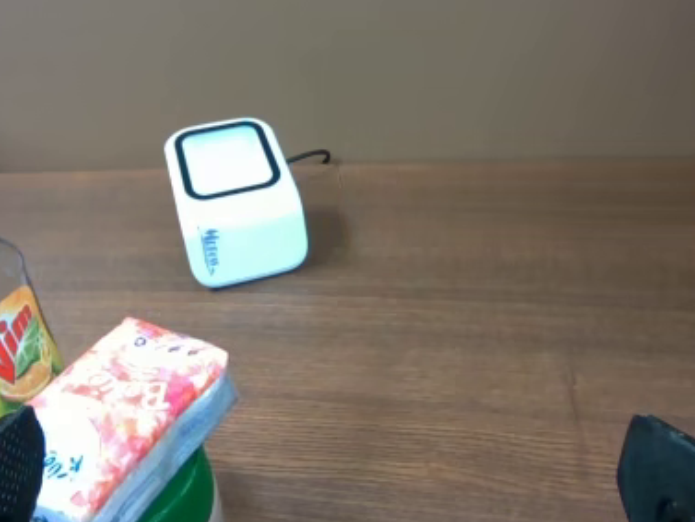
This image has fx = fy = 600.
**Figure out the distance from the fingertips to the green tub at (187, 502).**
124 millimeters

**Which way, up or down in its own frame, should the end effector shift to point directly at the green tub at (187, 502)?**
down

